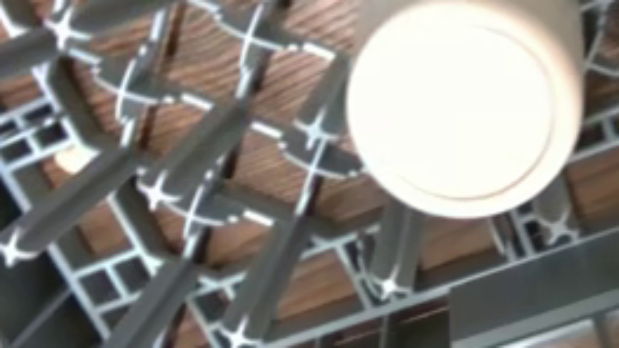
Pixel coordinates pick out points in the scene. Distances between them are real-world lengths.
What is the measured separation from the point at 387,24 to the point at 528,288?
0.480 feet

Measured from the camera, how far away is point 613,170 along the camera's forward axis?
11.52 inches

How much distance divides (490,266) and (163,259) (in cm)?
13.6

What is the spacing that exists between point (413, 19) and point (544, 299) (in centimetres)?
14.1

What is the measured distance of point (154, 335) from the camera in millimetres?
290

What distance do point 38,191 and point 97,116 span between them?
4.2cm

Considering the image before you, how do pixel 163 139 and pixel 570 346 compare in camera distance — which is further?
pixel 163 139

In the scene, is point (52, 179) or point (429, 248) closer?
point (429, 248)

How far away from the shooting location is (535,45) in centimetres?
16.5

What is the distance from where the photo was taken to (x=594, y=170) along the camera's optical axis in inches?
11.57

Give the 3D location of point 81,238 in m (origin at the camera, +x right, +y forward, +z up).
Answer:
(-0.096, 0.346, -0.027)

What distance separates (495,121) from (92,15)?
12.0cm

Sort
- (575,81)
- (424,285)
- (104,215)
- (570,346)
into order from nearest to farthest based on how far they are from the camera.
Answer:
(575,81)
(570,346)
(424,285)
(104,215)

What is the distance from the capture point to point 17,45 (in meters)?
0.28

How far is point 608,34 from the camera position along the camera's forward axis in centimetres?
26.8

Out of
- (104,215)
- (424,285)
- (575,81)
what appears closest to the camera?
(575,81)

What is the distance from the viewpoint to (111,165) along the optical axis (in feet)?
1.00

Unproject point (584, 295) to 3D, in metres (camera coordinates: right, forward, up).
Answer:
(0.097, 0.259, -0.043)

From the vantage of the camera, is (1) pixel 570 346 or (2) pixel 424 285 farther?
(2) pixel 424 285

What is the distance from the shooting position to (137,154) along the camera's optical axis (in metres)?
0.32

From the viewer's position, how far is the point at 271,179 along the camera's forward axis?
32.4cm

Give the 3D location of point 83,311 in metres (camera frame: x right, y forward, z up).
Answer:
(-0.096, 0.350, -0.059)

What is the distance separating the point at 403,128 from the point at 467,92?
0.057 feet
